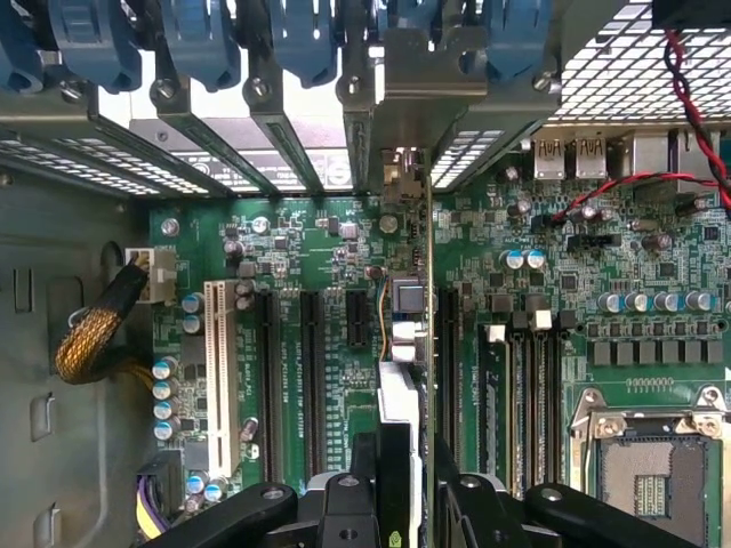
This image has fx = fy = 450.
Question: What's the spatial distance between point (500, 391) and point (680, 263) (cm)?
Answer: about 10.3 cm

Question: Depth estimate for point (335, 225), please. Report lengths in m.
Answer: about 0.206 m

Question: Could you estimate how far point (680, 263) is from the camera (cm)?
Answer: about 20.7 cm

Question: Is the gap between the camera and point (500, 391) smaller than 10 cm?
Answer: no

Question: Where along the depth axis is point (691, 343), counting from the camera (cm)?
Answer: about 20.3 cm

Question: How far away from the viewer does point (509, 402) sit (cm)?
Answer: about 20.6 cm

